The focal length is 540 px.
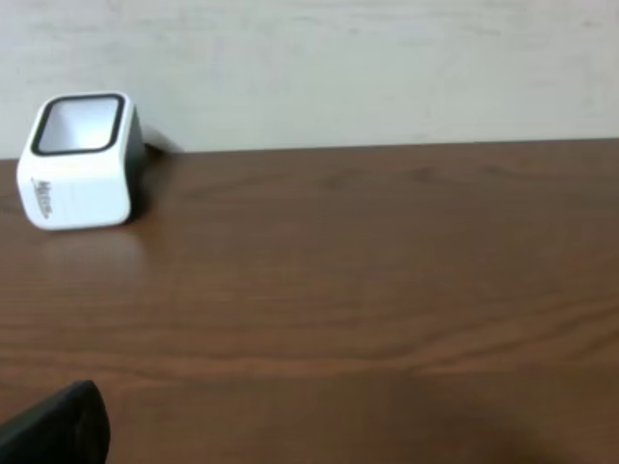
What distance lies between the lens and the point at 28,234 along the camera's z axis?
49.4 cm

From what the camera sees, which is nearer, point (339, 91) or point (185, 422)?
point (185, 422)

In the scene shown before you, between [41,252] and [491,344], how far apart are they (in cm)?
36.8

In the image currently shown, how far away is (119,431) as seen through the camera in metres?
0.302

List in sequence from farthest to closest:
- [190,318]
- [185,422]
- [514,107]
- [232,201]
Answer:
[514,107] > [232,201] > [190,318] > [185,422]

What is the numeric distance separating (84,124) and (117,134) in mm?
44

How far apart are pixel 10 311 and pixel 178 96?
0.942ft

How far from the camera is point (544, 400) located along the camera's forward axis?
0.286 m

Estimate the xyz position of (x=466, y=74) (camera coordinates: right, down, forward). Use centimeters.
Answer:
(17.0, -16.9, 55.8)

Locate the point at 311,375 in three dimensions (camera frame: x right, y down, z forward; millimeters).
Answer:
(2, 86, 321)

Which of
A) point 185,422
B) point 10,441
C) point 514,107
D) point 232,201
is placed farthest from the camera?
point 514,107

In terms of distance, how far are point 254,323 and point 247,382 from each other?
0.172 feet

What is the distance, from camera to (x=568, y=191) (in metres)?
0.485

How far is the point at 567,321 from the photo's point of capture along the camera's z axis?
33.7 cm

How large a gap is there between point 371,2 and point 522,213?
258mm

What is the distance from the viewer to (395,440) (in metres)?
0.276

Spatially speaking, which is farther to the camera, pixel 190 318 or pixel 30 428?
pixel 190 318

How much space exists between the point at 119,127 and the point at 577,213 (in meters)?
0.416

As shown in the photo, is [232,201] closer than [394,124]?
Yes

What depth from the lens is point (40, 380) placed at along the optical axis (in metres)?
0.343

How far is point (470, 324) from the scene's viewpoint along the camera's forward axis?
344mm

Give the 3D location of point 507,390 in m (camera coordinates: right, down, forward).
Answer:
(0.113, 0.091, 0.295)

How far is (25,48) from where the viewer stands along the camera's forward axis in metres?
0.576
